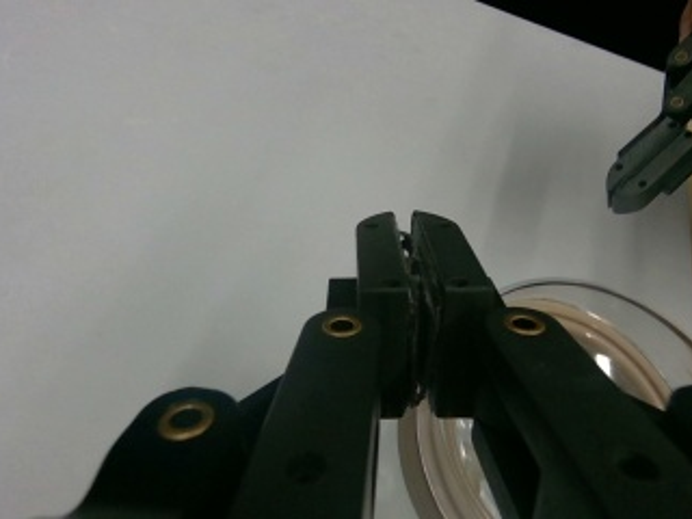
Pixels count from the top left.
please estimate depth for the spot at 271,217
[m]
0.251
Quick one: the spot at 552,373 nearer the lens than the spot at 487,135? True or false?
True.
What distance separates the spot at 589,273 from the camera? [m]
0.266
So how far away from us is the spot at 308,167 in this picture? [m]
0.275
